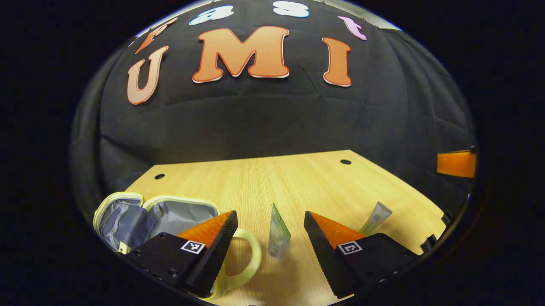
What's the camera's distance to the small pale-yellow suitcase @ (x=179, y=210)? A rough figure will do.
Around 10 in.
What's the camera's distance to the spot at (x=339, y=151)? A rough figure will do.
Around 28 in.
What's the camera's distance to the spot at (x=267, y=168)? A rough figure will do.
Around 22 in.
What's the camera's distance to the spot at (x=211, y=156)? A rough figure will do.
Around 24 in.
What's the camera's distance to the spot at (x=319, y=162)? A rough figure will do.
Around 23 in.
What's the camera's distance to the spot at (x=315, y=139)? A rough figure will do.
Around 26 in.
